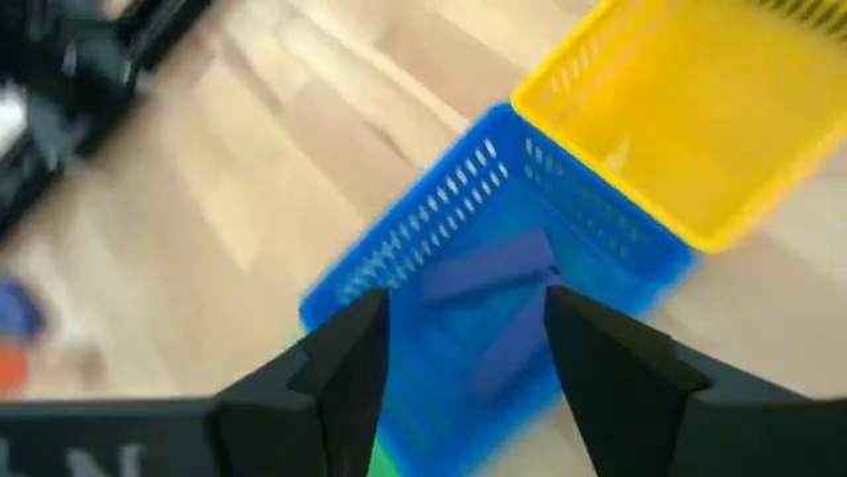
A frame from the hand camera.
Across the image, toward the blue tray at x=437, y=211, which way does the yellow tray at x=716, y=119 need to go? Left or right? left
The direction from the blue tray at x=437, y=211 to the yellow tray at x=716, y=119 in the image: down or up? up
